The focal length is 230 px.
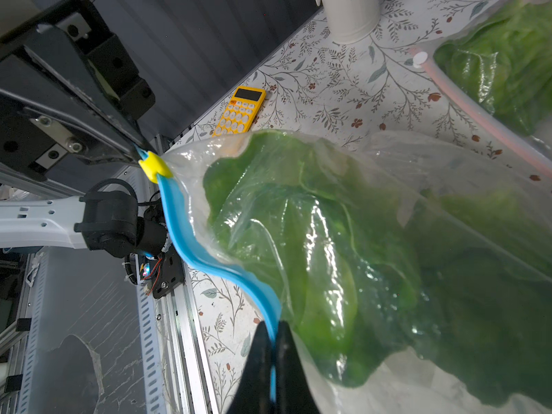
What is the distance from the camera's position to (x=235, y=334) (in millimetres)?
343

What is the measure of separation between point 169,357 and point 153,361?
0.037 meters

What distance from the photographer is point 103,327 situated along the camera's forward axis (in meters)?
0.472

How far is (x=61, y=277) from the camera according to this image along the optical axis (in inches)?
23.86

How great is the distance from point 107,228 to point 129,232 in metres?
0.031

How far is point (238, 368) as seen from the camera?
32.5cm

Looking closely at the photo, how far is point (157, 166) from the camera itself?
0.382 feet

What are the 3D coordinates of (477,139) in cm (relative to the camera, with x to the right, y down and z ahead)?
(24.8, -7.8, 28.4)

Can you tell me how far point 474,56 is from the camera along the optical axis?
23.3cm

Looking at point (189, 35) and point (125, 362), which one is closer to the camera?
point (125, 362)

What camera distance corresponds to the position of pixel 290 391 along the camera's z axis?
0.062 meters

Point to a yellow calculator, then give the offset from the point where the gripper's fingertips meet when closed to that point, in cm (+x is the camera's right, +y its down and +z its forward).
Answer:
(240,111), offset (-7.5, -23.5, 38.5)

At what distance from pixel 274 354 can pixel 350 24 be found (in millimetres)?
481

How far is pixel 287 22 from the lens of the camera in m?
0.562

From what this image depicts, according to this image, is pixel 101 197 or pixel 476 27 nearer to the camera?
pixel 476 27

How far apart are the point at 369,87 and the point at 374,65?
0.132ft

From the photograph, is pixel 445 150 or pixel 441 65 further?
pixel 445 150

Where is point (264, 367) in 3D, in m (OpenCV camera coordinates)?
(-0.004, 0.045, 0.071)
